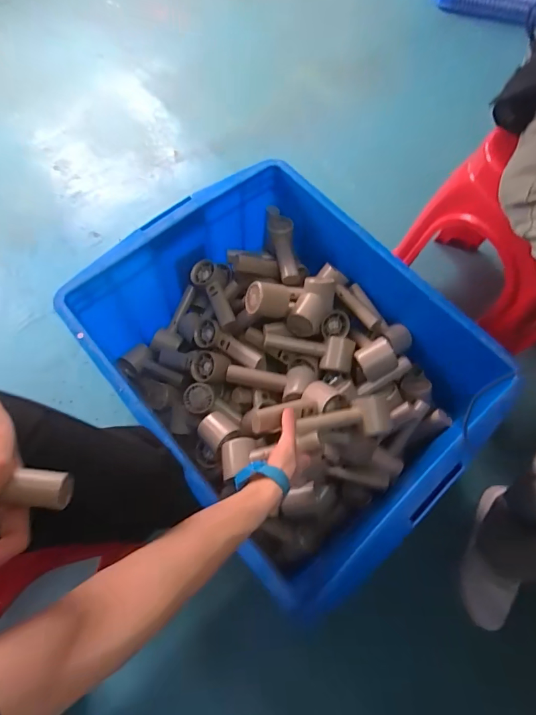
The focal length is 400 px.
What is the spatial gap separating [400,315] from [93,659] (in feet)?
2.136

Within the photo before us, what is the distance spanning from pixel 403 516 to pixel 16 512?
1.421 feet

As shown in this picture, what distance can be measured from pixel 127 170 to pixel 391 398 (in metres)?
0.977

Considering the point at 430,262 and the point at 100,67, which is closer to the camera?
the point at 430,262

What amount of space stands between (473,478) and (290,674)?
1.761 ft

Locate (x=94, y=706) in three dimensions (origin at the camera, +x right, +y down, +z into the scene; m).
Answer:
(-0.295, 0.594, 0.675)

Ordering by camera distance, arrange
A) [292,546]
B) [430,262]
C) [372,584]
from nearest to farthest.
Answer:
1. [292,546]
2. [372,584]
3. [430,262]

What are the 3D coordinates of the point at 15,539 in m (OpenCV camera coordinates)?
(-0.175, 0.126, 0.275)

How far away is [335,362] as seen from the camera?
2.250ft

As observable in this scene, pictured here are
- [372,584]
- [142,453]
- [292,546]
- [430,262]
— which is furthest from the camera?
[430,262]

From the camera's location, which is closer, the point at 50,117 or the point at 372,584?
the point at 372,584

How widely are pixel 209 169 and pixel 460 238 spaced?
2.370ft

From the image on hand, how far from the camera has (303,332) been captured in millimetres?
694

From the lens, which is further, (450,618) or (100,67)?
(100,67)

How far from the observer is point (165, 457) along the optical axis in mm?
414

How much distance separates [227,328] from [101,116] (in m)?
1.021

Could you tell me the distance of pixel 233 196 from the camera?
73.3cm

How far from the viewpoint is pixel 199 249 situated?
30.79 inches

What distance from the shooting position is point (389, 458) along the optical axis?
68.1 cm

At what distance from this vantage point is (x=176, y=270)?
2.606 ft

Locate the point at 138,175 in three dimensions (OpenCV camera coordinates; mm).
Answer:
(-369, -518, 1130)

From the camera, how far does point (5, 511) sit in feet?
0.959

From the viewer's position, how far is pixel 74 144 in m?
1.159
